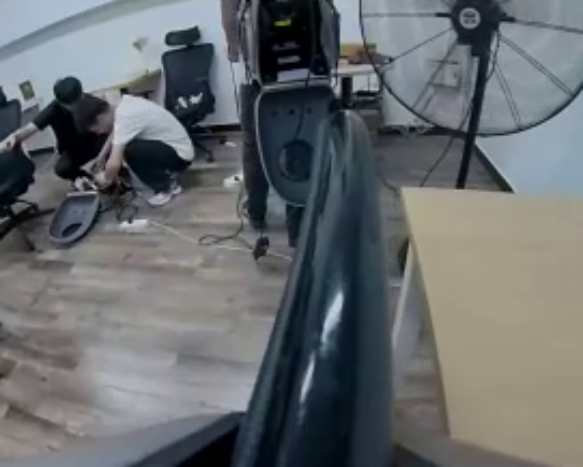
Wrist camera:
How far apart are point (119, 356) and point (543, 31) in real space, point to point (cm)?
Approximately 190.1 cm.
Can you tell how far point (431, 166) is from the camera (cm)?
About 239.5 cm.
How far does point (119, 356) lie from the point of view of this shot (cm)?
Close to 120.5 cm.
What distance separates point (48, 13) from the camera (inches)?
Approximately 104.1 in.
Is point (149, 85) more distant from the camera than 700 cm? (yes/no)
no
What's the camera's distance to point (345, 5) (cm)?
Roughly 254.8 cm from the viewpoint.
